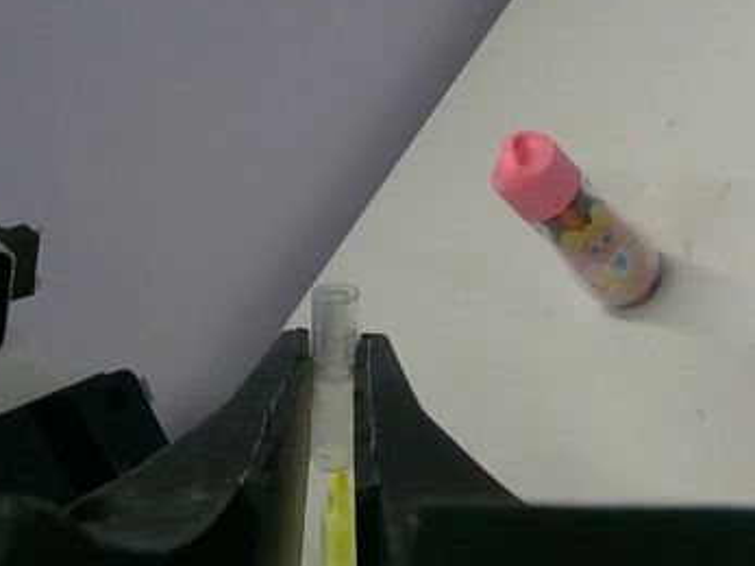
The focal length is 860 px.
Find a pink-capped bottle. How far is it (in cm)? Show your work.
Location: (538, 181)
Opposite edges: (552, 242), (598, 199)
Apparent size = √((598 − 552)² + (242 − 199)²) = 63 px
Real size ≈ 3.5 cm
Depth = focal length × real size ÷ apparent size = 860 × 3.5 ÷ 63 = 47.8 cm
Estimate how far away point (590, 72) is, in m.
0.699
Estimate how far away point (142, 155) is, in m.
0.755
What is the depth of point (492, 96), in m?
0.783
